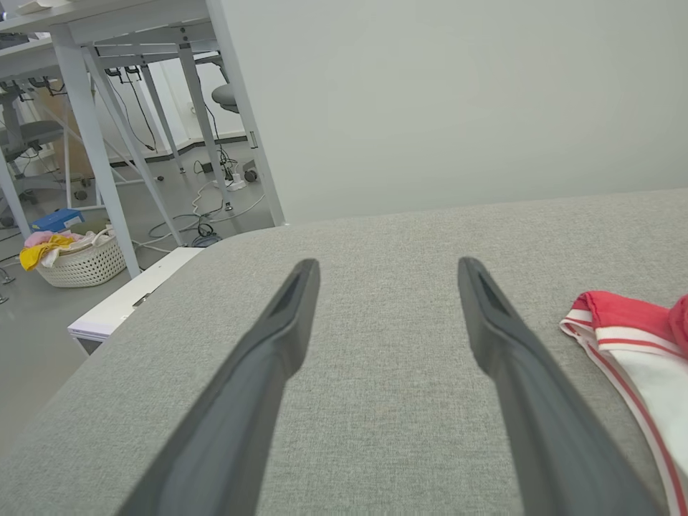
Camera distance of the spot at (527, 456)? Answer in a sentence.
It's 0.060 m away.
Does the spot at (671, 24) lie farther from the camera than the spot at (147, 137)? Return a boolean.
false
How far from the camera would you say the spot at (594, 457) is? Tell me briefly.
Somewhere near 0.051 m.
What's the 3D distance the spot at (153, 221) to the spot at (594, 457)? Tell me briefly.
Around 2.008 m.
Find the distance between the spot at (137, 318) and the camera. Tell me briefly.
About 0.419 m from the camera.
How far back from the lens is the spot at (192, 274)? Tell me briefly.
0.476 m.
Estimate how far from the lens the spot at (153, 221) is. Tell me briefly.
Estimated at 1.792 m.
